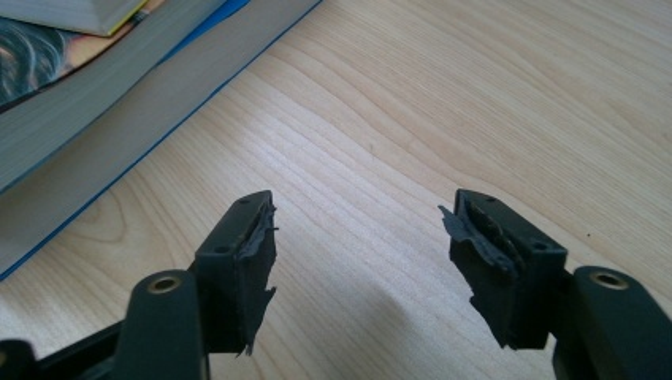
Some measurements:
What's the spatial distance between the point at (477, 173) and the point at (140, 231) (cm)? 14.6
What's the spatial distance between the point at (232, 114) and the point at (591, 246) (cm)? 17.2
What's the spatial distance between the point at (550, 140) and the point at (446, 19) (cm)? 10.9
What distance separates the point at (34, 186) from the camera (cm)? 10.8
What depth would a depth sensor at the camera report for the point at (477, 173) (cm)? 16.2
